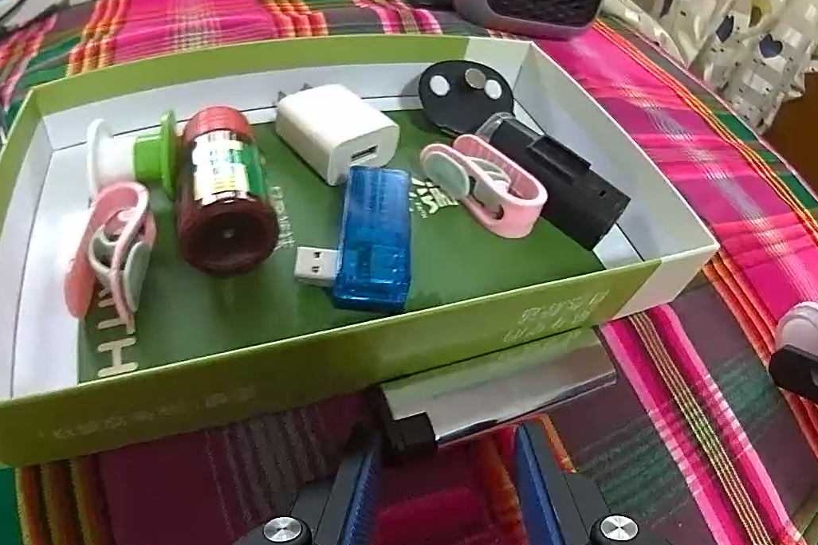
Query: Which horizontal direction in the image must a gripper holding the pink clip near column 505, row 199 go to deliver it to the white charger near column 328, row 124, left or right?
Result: Left.
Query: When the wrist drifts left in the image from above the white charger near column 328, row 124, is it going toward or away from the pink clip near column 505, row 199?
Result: Away from.
